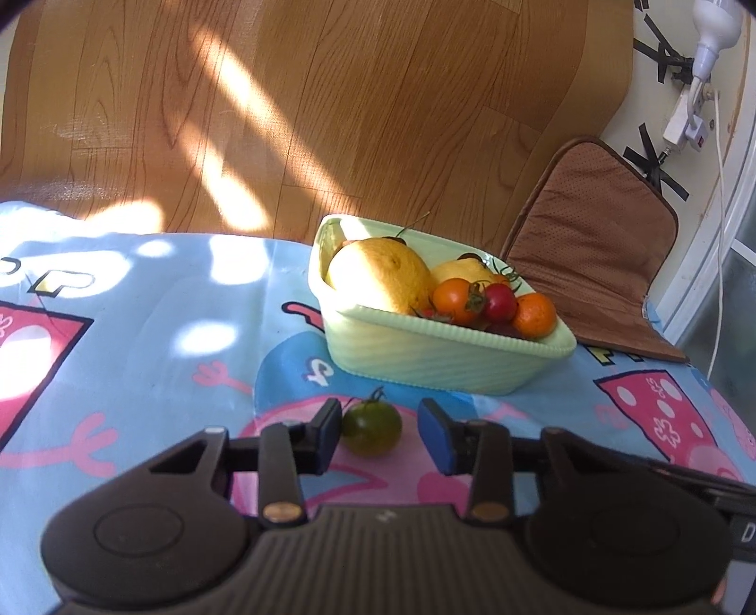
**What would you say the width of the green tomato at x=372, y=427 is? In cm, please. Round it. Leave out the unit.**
3

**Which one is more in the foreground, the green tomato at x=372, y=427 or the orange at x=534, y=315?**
green tomato

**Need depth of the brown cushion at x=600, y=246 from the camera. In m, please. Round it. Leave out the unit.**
0.45

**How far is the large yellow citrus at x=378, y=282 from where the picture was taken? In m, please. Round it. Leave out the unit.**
0.20

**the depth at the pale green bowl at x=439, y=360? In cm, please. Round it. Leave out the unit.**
19

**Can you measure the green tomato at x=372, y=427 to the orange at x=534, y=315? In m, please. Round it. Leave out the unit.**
0.13

